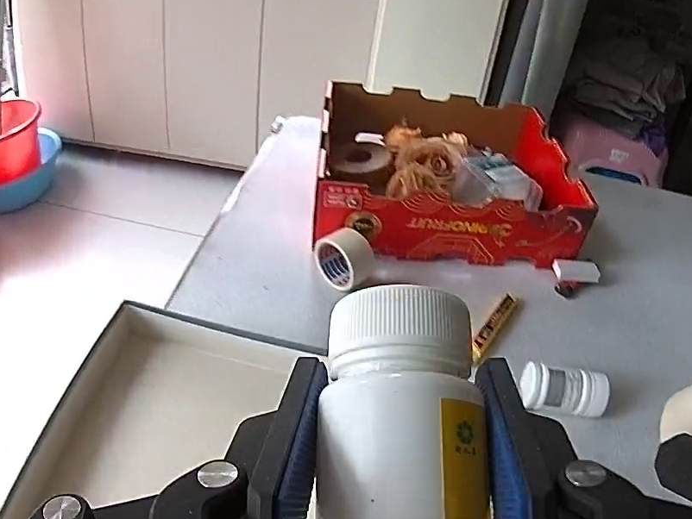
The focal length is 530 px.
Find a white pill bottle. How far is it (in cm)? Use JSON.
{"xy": [400, 413], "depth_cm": 9.1}
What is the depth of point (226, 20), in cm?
121.9
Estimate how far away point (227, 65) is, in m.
1.30
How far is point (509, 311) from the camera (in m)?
0.50
